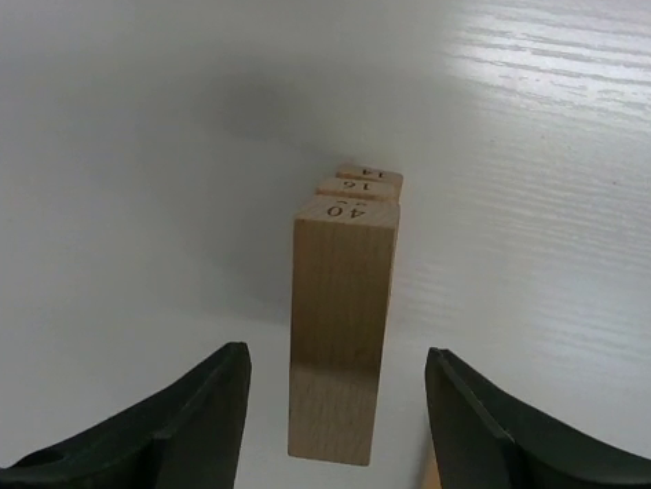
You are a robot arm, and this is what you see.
<question>If the camera fired its flash, would the wooden block at (343, 236) catch more of that light than the light-tan wood block at (350, 171)?</question>
<answer>yes</answer>
<question>Consider two claims. First: the wooden block at (343, 236) is farther from the lens than the light-tan wood block at (350, 171). Second: the light-tan wood block at (350, 171) is farther from the lens than the wooden block at (343, 236). Which one is correct, the first claim or the second claim?</question>
<answer>the second claim</answer>
